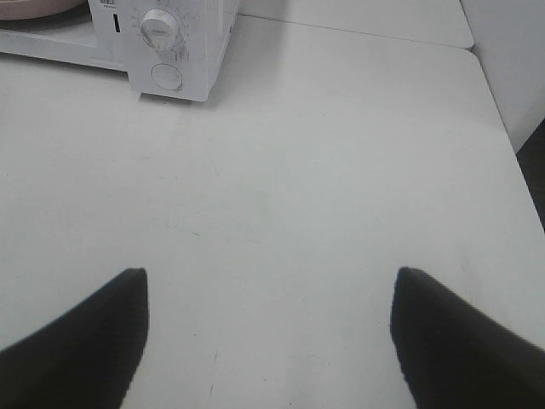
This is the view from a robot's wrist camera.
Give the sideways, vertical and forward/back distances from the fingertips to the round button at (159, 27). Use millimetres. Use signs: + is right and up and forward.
[-105, +69, +358]

